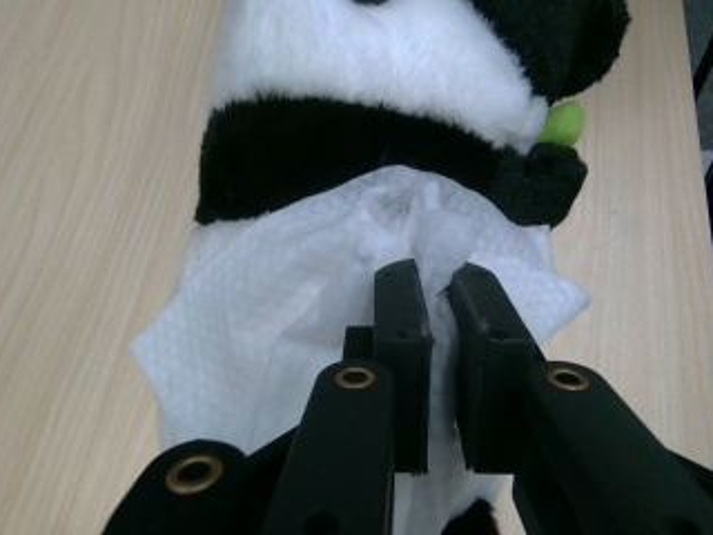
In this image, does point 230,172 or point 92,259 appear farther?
point 92,259

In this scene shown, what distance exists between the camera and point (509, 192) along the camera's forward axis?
138 mm

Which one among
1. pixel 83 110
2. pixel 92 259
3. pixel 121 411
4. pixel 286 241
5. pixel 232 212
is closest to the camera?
pixel 286 241

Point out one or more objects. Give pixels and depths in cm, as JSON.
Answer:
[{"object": "white paper tissue", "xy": [284, 302], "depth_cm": 11.3}]

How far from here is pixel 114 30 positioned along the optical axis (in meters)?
0.342

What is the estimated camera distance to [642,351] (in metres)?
0.213

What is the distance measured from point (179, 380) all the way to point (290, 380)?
33mm

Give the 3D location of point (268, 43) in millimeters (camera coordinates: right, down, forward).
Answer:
(-23, -59, 129)

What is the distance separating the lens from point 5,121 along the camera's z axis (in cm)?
32.4

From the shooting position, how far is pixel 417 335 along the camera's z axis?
0.245ft

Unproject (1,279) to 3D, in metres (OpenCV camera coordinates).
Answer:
(-0.196, 0.007, 0.279)

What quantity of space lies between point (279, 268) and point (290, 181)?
0.037 metres

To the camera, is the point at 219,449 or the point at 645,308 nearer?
the point at 219,449

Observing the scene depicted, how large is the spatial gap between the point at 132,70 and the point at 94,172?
0.257 ft

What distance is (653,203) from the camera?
238 mm

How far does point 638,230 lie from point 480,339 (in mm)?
203

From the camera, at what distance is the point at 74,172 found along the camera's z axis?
300mm

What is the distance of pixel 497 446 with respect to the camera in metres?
0.076
